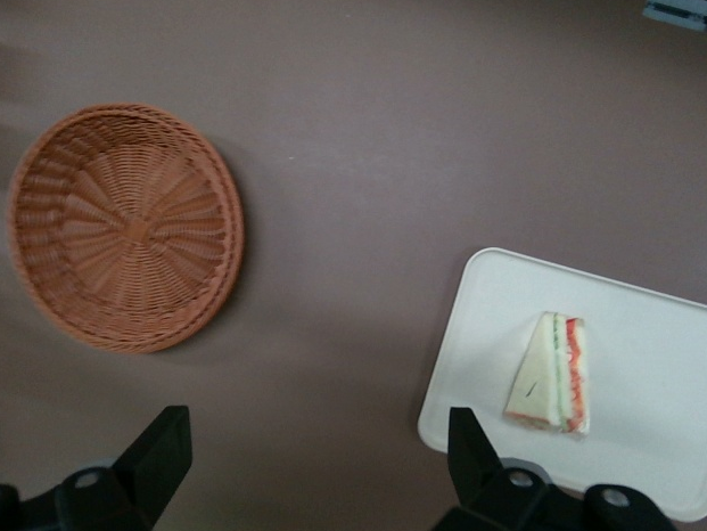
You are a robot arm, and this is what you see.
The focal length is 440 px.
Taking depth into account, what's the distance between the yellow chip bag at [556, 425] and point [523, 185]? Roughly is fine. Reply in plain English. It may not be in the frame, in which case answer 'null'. null
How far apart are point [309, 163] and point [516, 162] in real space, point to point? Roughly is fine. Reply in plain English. Somewhere around 25 centimeters.
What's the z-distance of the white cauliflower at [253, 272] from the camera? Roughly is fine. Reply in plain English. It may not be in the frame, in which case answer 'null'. null
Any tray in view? yes
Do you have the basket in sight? yes
